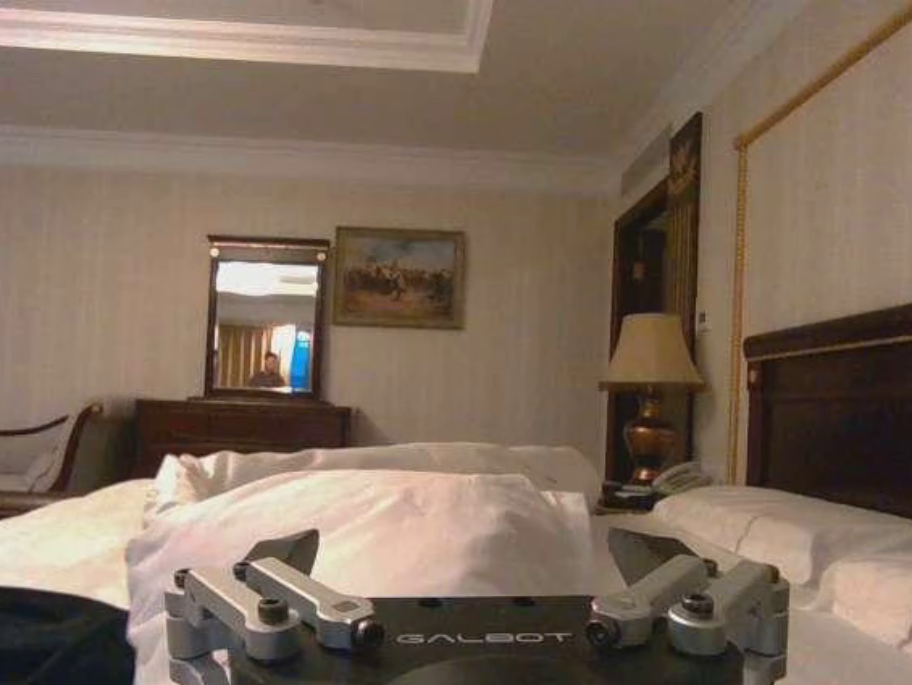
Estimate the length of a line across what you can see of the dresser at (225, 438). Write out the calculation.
Physical size ≈ 106.5 cm
Edge pixels: (136, 438), (347, 438)
Size in the image = 347 - 136 = 211 px
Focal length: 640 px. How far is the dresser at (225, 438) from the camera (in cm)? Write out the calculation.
Distance = focal length * physical size / size in the image = 640 * 106.5 / 211 = 323.0 cm
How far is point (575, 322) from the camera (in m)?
3.752
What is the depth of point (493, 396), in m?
3.730
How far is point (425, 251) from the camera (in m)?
3.725
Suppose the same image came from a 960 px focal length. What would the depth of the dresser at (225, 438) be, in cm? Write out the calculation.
Distance = focal length * physical size / size in the image = 960 * 106.5 / 211 = 484.5 cm
